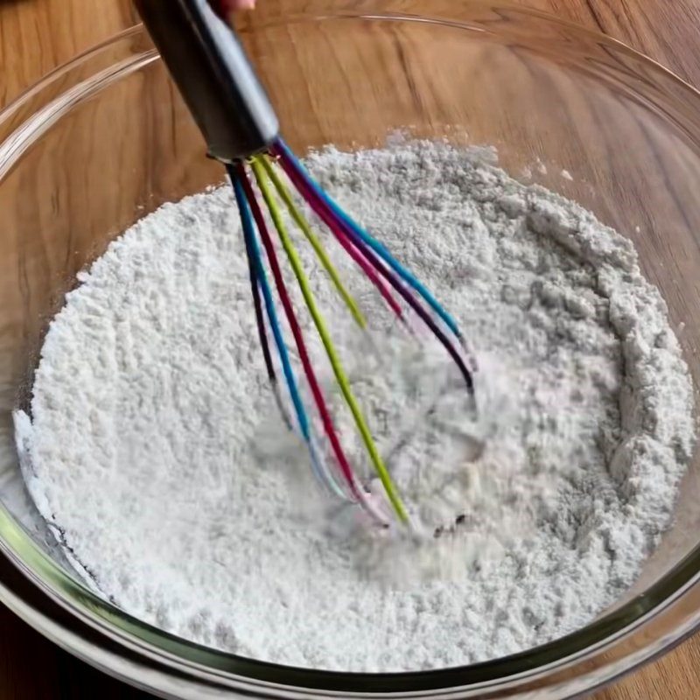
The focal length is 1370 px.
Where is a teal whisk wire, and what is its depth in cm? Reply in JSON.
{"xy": [277, 332], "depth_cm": 37.4}
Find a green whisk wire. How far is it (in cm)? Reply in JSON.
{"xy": [325, 339], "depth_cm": 35.7}
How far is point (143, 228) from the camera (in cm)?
46.0
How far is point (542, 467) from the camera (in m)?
0.40
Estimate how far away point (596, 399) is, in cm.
41.3
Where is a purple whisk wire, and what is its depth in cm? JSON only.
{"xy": [368, 255], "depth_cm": 39.2}
